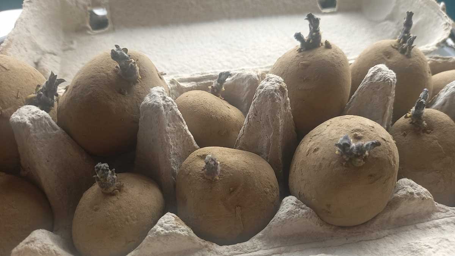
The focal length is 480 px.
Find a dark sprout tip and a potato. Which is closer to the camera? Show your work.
Dark sprout tip: pixel (355, 149), depth: about 19.6 cm
Potato: pixel (314, 80), depth: about 23.5 cm
Depths: 19.6 < 23.5
Answer: dark sprout tip
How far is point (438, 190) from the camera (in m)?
0.233
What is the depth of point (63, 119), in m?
0.230
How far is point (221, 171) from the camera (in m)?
0.211
